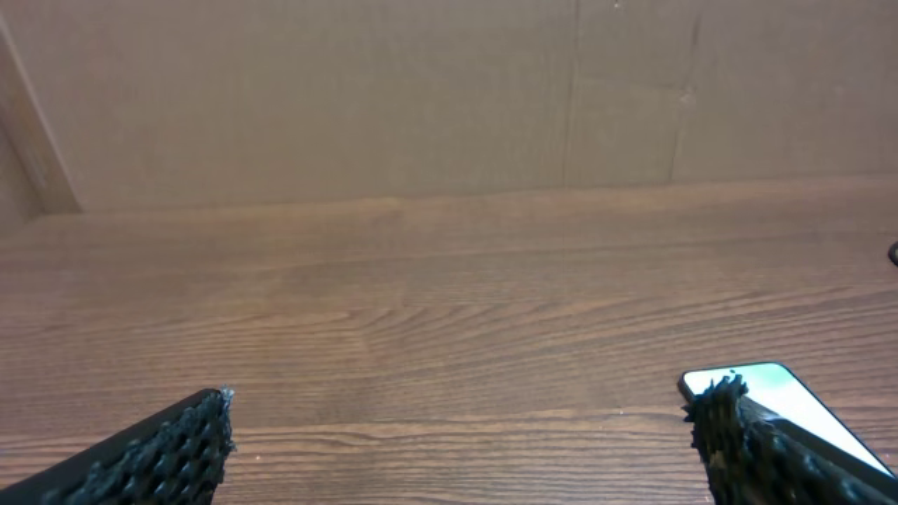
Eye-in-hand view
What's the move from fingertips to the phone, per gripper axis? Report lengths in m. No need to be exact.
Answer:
Right: 0.22 m, down: 0.14 m and forward: 0.13 m
